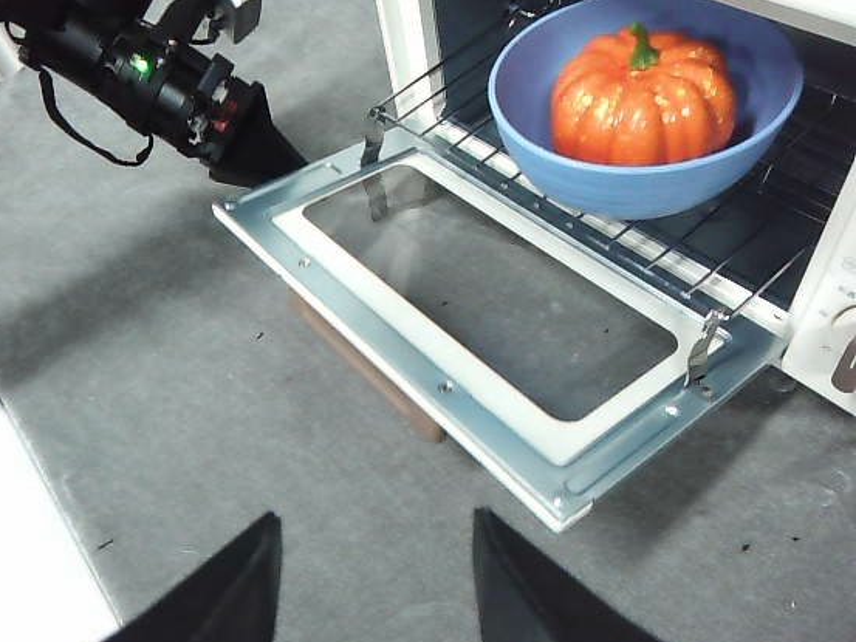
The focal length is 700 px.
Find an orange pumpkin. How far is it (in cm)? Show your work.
Position in the image: (644, 98)
Edge pixels: (553, 94), (734, 94)
Size in pixels = 734 − 553 = 181 px
Real size ≈ 8.0 cm
Depth = focal length × real size ÷ size in pixels = 700 × 8.0 ÷ 181 = 30.9 cm
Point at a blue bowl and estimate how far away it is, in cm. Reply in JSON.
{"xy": [765, 67], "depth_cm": 30.8}
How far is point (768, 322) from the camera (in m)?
0.341
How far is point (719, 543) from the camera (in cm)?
32.9
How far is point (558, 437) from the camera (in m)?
0.295
